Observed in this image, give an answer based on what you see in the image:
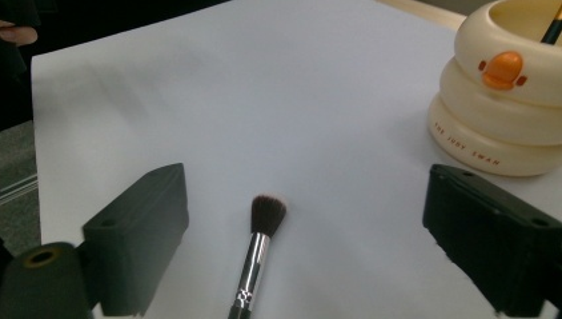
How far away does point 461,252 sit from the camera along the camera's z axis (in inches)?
3.16

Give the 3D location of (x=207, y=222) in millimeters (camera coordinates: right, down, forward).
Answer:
(-55, 47, 215)

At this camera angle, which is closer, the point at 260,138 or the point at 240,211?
the point at 240,211

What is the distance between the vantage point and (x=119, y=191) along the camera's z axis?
0.785 ft

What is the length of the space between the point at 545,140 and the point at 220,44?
0.37 m

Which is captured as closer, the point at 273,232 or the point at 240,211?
the point at 273,232

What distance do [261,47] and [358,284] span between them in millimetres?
322

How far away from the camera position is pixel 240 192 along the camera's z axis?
23.1cm

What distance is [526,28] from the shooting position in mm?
216

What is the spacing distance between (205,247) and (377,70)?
26.7cm

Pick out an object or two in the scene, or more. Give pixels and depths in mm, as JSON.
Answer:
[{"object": "brush", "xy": [261, 244], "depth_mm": 190}]

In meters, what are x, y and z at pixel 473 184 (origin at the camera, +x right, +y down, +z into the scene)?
(0.053, 0.007, 0.080)

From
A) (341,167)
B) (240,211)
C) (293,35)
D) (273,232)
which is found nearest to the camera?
(273,232)

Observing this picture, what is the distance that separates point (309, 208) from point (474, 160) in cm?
13.2

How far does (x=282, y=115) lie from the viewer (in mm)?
291

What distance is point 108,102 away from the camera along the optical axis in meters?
0.33

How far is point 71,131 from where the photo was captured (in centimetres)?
29.5

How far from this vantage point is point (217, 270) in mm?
190
